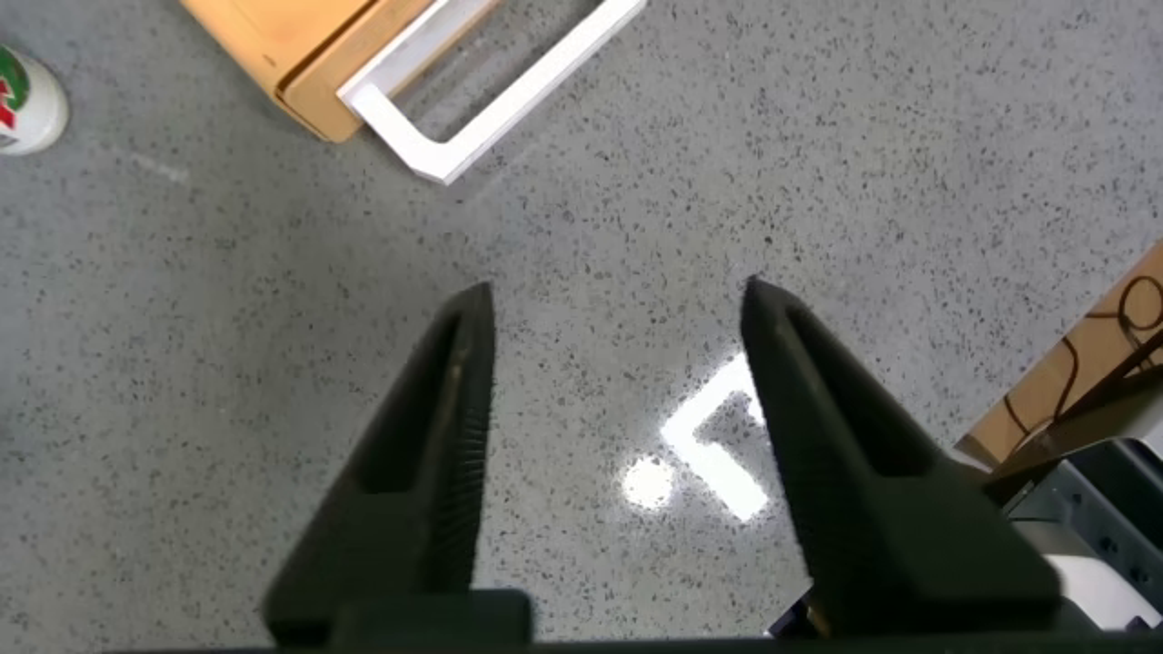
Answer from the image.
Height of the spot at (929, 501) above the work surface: 24.8 centimeters
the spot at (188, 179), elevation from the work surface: 0.0 centimeters
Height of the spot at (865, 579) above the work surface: 24.8 centimeters
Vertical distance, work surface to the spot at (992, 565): 25.6 centimeters
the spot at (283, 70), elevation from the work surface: 7.9 centimeters
